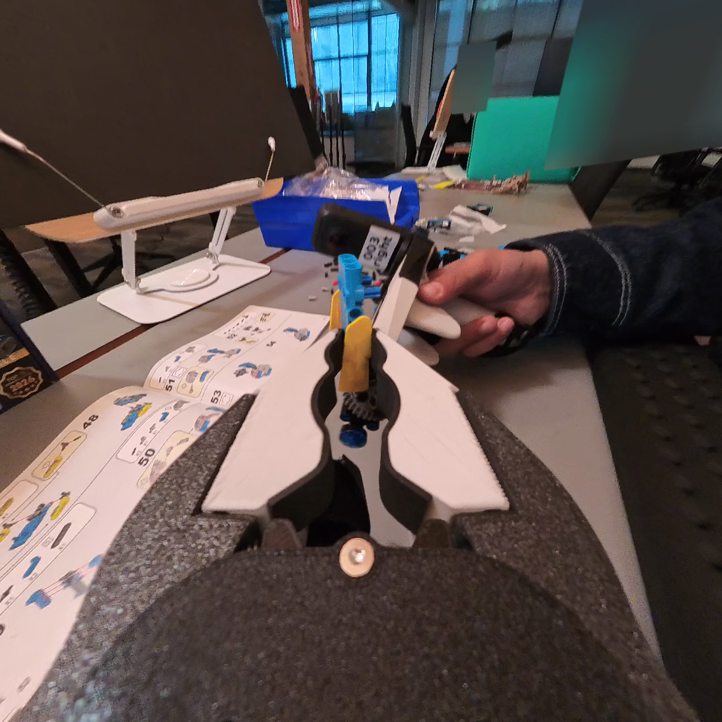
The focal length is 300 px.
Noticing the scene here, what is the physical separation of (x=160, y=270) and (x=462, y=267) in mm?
545

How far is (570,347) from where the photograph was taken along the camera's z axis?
0.336 m

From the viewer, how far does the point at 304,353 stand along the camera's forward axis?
0.113m

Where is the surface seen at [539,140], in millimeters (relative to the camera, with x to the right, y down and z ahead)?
(655, -810, 1112)

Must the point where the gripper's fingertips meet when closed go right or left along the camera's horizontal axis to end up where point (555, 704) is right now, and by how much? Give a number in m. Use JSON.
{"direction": "right", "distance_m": 0.024}

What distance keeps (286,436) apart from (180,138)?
0.451m

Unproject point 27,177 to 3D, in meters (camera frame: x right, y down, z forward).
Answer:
(-0.299, -0.164, 0.272)

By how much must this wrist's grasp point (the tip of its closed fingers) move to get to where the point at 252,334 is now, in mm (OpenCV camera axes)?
(-131, -18, 214)

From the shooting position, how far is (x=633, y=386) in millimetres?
257

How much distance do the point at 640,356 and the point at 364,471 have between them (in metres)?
0.284

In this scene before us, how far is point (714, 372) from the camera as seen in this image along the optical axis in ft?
0.873

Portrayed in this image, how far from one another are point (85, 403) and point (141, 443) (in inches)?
4.54

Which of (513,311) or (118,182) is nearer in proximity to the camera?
(513,311)

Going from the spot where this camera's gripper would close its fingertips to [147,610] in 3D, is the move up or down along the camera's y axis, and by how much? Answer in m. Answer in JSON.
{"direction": "down", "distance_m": 0.052}

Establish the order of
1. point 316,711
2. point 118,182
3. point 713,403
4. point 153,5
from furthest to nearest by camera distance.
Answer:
point 153,5
point 118,182
point 713,403
point 316,711

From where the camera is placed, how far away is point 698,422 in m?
0.225

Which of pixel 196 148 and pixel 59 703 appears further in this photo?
pixel 196 148

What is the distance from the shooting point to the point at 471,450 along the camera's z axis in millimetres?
76

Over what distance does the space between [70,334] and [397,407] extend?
47.7 centimetres

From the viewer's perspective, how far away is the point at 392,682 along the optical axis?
0.039m

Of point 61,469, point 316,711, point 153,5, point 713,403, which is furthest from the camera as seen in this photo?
point 153,5

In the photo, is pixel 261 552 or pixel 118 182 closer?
pixel 261 552

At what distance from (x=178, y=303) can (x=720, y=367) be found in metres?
0.629

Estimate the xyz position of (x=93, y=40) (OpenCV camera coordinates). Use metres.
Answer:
(-0.269, -0.322, 0.304)

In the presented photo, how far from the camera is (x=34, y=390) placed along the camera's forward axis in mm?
294

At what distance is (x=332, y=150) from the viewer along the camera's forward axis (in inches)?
159.00

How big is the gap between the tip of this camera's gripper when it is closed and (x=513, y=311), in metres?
0.188
